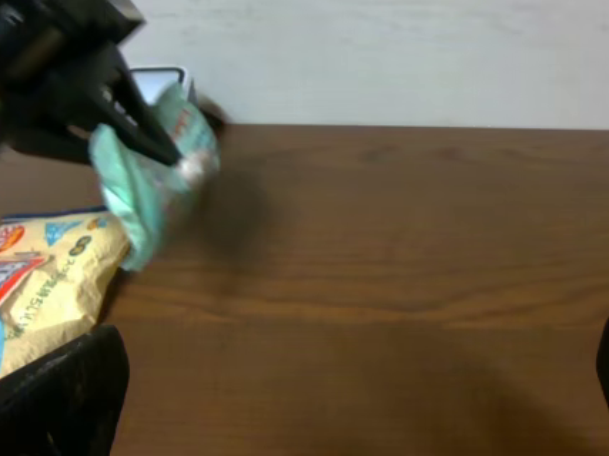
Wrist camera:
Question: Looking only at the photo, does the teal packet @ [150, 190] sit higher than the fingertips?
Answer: Yes

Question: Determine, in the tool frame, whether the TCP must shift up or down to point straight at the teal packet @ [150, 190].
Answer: Down

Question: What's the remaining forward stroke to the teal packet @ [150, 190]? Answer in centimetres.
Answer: 15.9cm

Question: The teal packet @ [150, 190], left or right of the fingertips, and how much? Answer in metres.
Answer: Left by 0.113m

